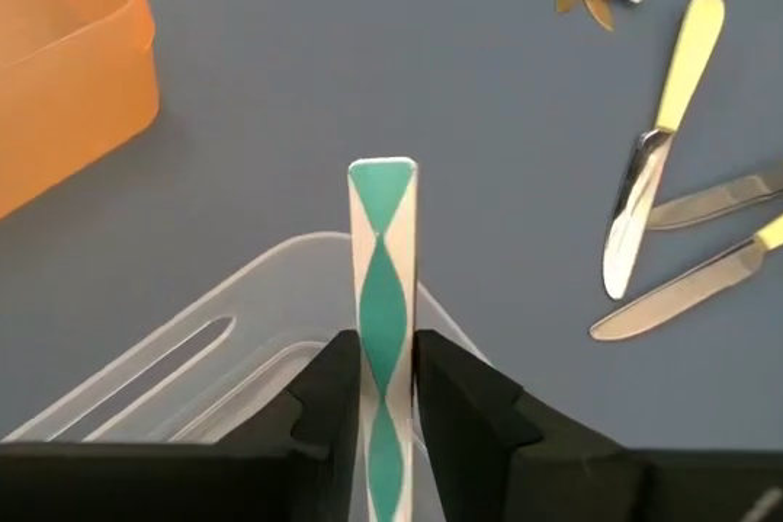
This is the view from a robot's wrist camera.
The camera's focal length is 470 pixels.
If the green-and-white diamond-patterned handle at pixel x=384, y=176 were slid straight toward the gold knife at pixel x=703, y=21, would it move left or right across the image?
right

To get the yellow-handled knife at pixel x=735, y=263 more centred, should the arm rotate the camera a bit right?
yes

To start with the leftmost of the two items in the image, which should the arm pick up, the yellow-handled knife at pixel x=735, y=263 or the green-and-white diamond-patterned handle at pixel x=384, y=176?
the green-and-white diamond-patterned handle

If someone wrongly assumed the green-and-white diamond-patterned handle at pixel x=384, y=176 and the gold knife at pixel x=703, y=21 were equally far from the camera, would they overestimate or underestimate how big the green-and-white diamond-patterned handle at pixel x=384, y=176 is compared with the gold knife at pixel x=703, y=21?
overestimate

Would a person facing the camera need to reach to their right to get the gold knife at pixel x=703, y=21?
no

